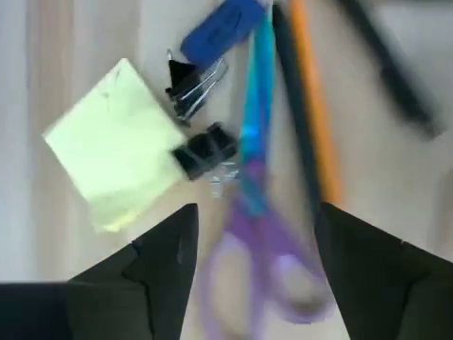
Input: Is the gripper to the left of the thin orange stick at pixel 312,110 in the image? Write 1 for yes and 0 for no.
Output: 1
Input: How far are the gripper fingertips from the blue eraser-like block at pixel 220,25? (Unit: centimetres)
Output: 11
Input: The purple-handled scissors at pixel 254,203: still ahead of the fingertips after they advance 4.3 cm in the direction they face? Write 1 for yes and 0 for no.
Output: 1
Input: How far must you still advance to be level with the thin orange stick at pixel 312,110? (Unit: centimetres)
Output: 8
